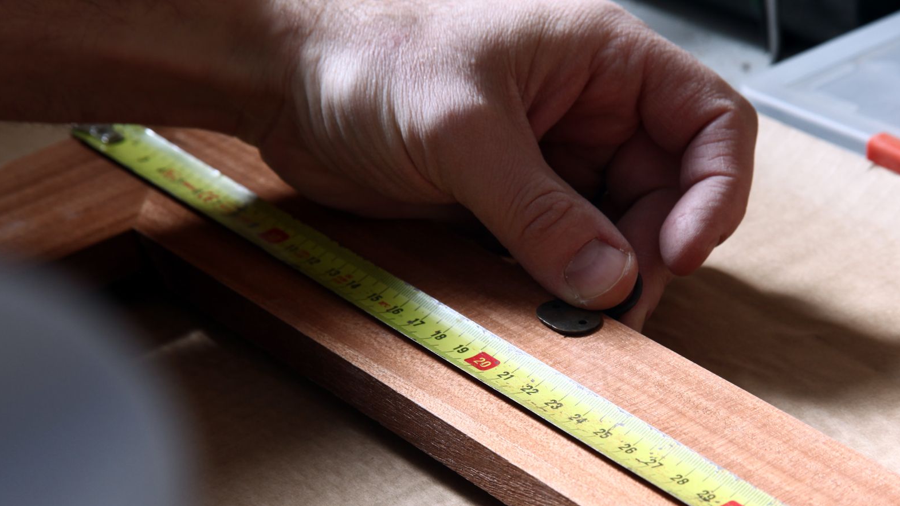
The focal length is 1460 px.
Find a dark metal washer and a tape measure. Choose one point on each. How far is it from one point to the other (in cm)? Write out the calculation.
Dark metal washer: pixel (568, 318), depth ~ 45.2 cm
Tape measure: pixel (570, 408), depth ~ 41.5 cm
Gap in the image plane ~ 2.7 cm
Depth gap = 45.2 - 41.5 = 3.7 cm
Total distance = sqrt(gap in the image plane**2 + depth gap**2) = sqrt(2.7**2 + 3.7**2) = 4.6 cm
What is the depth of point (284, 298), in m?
0.462
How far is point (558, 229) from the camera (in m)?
0.448
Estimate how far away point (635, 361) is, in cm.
43.5
